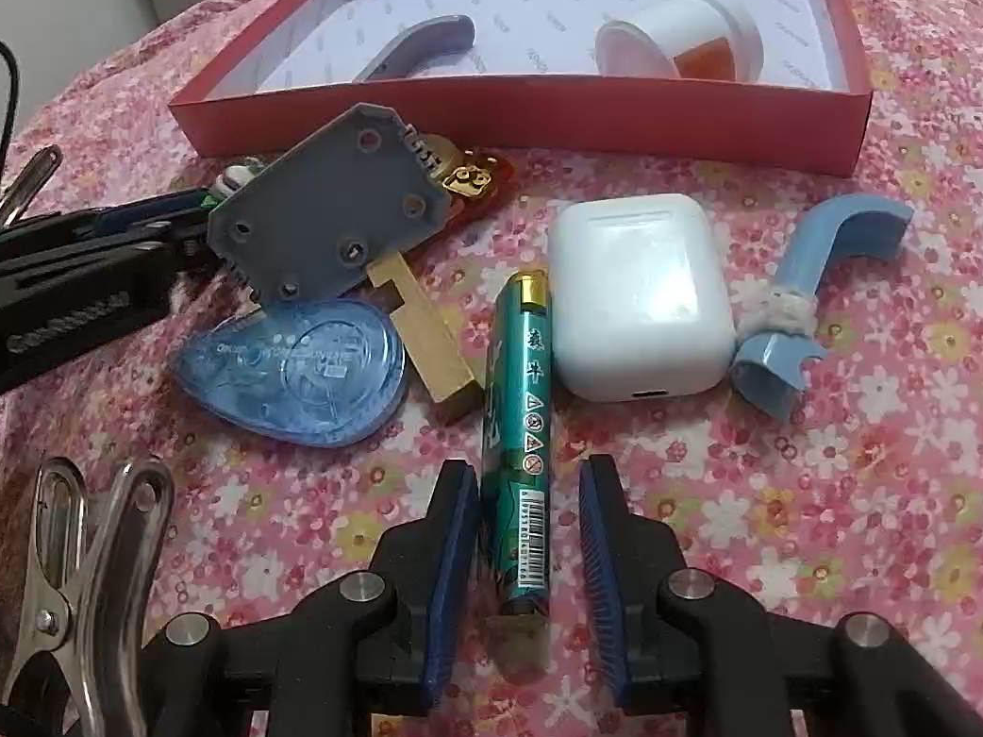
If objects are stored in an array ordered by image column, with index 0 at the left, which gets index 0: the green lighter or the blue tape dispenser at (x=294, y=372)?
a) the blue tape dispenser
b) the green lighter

a

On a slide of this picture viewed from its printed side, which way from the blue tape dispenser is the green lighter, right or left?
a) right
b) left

a

